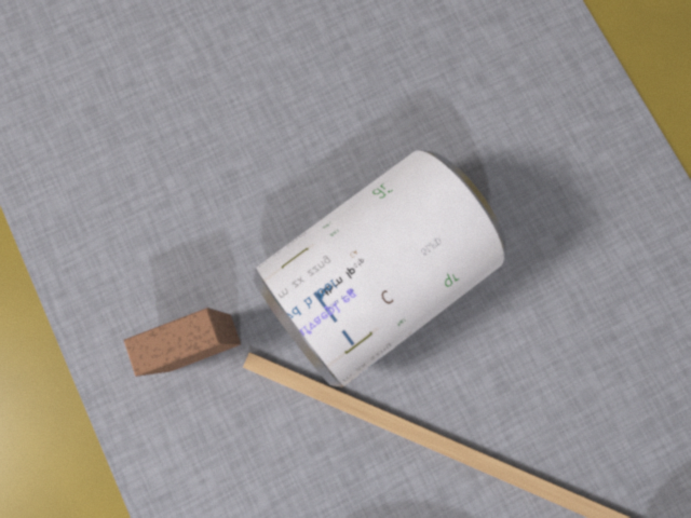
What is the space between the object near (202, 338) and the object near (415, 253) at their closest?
0.9 inches
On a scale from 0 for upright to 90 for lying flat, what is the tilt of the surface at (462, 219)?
77 deg
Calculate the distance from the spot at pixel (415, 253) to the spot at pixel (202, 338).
4.2 inches
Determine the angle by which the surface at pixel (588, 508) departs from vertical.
89 deg
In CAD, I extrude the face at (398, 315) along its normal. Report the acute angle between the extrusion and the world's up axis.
44 deg
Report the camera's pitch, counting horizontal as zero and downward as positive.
81 deg
